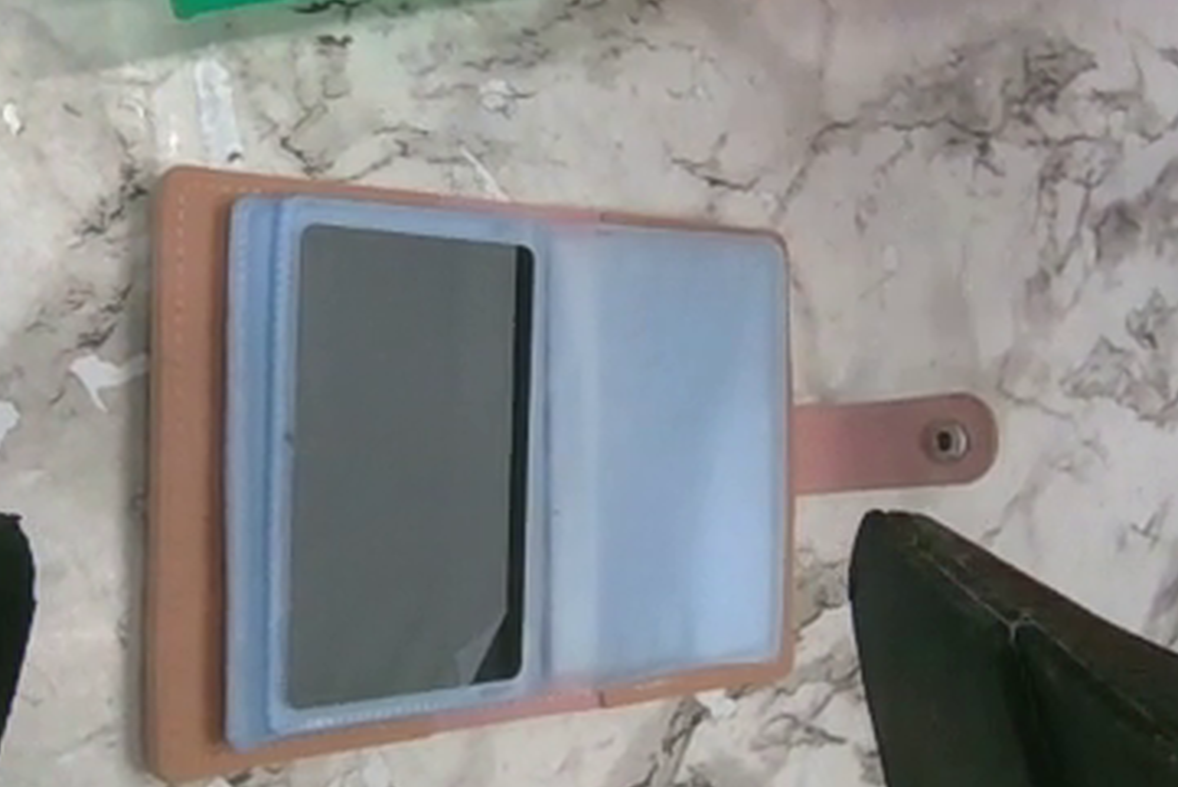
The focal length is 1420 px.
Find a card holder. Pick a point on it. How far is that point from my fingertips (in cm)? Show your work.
Where the fingertips would meet: pixel (440, 543), depth ≈ 14.9 cm
Card holder: pixel (654, 380), depth ≈ 30.0 cm
Forward = object depth - fingertip depth = 30.0 - 14.9 = 15.1 cm
Right of the fingertips ≈ 3.8 cm
Down from the fingertips ≈ -1.6 cm
Straight-line distance = √(forward² + right² + down²) = √(15.1² + 3.8² + (-1.6)²) = 15.7 cm
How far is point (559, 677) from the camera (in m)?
0.288
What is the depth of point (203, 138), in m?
0.249
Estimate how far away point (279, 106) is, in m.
0.257
